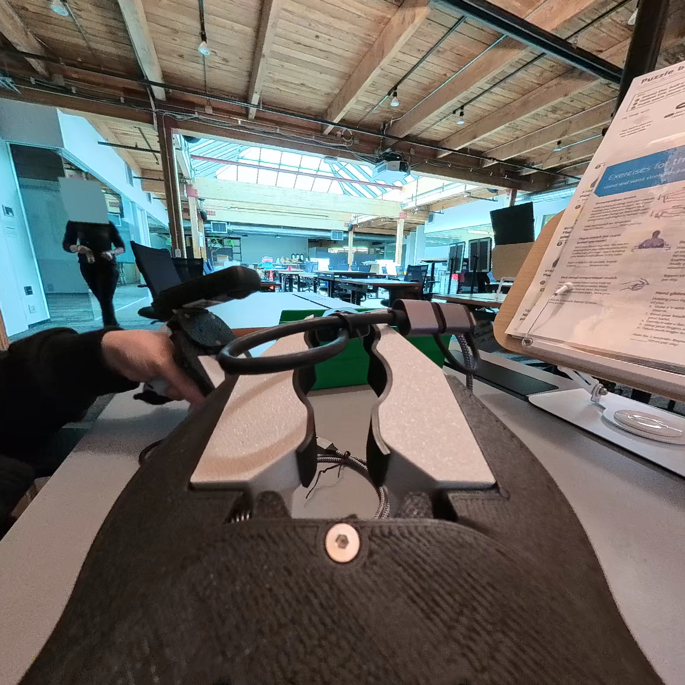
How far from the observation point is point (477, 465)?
67mm

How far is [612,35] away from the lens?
3129 mm

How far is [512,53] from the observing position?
10.312 feet

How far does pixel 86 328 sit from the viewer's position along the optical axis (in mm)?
3992

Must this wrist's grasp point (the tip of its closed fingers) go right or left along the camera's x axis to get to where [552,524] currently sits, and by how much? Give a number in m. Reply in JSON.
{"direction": "right", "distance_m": 0.041}

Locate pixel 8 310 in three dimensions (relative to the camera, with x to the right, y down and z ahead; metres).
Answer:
(-4.070, -0.385, 3.504)

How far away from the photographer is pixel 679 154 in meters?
0.34

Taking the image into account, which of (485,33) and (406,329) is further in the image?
(485,33)

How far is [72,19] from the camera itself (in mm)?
3029

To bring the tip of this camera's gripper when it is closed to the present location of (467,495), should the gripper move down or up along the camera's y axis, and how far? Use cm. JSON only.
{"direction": "down", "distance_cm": 4.7}

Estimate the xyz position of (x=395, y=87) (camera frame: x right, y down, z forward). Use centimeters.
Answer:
(76.0, -363.2, 409.5)

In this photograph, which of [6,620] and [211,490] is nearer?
[211,490]

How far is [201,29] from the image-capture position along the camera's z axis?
3.19 metres

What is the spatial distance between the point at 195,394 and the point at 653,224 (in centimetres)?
55.0

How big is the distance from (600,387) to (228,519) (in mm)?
559

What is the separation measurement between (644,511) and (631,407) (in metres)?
0.25

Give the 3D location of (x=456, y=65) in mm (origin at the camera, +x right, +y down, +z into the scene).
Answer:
(1448, -3526, 3663)

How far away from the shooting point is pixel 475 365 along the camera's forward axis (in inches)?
7.07

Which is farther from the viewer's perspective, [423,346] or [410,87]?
[410,87]

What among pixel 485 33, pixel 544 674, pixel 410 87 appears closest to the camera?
pixel 544 674

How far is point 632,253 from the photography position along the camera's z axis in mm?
336

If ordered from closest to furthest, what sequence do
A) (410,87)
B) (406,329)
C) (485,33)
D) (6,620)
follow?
(406,329) → (6,620) → (485,33) → (410,87)

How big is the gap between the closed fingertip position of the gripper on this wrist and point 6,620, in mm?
248

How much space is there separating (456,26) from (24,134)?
5.30 m

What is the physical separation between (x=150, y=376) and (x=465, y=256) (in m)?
3.58

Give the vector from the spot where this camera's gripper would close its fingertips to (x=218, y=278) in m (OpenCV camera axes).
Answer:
(-0.127, -0.051, 0.143)

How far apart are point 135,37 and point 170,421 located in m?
4.62
